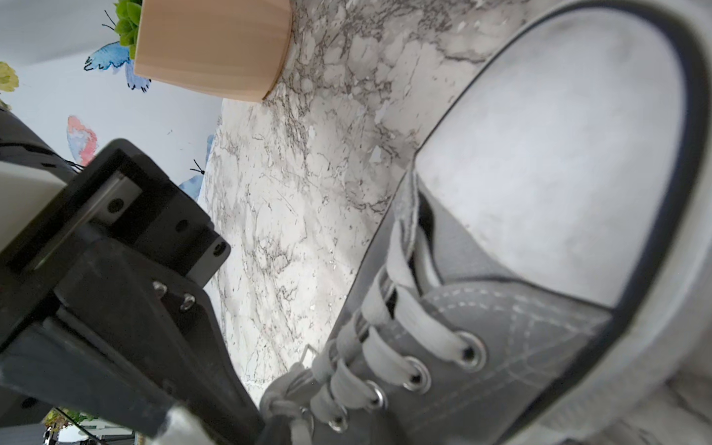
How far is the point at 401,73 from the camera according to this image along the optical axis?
0.188 meters

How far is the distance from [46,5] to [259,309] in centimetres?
53.6

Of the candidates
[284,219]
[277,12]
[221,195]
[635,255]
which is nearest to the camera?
[635,255]

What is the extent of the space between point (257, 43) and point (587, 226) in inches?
12.50

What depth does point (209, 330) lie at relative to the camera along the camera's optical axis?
121mm

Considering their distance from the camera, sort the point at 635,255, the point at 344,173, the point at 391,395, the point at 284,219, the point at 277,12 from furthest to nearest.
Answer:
1. the point at 277,12
2. the point at 284,219
3. the point at 344,173
4. the point at 391,395
5. the point at 635,255

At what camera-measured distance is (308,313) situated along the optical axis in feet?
0.726

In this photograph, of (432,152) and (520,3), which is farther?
(520,3)

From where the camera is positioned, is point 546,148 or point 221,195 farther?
point 221,195

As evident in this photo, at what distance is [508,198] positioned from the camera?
3.12 inches

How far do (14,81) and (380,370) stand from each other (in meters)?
0.689

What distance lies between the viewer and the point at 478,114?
9.3 cm

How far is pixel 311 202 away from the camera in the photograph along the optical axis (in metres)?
0.244

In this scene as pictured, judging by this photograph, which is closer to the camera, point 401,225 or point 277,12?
point 401,225

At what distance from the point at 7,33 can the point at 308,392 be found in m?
0.664

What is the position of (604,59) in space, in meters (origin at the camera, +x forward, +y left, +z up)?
(0.072, -0.048, 0.029)

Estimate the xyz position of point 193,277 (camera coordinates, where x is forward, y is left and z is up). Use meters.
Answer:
(0.133, 0.069, -0.022)

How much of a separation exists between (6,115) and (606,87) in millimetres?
219

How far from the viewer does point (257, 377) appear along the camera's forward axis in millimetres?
269

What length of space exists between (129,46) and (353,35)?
23.9cm

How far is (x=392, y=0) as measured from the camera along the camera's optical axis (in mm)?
207

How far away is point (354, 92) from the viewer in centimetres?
22.3

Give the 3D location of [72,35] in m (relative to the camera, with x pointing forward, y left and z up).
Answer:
(0.478, 0.430, 0.263)
